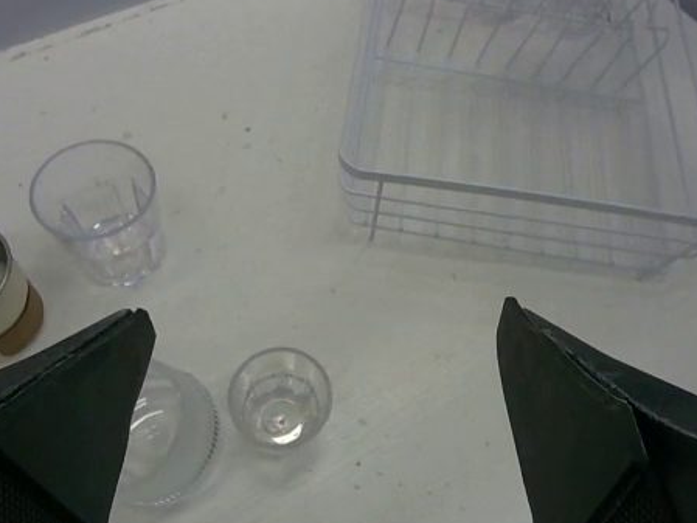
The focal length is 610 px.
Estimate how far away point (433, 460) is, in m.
0.430
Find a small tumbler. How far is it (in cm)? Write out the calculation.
Position in the image: (95, 200)
Opposite edges: (57, 152), (160, 262)
Size in the image = sqrt((160 - 57)**2 + (262 - 152)**2) = 151 px
Real size ~ 11.0 cm
Depth = focal length * real size / size in the image = 610 * 11.0 / 151 = 44.4 cm
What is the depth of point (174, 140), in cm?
54.9
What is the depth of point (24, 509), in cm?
9.5
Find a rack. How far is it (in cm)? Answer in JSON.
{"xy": [516, 123], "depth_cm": 59.3}
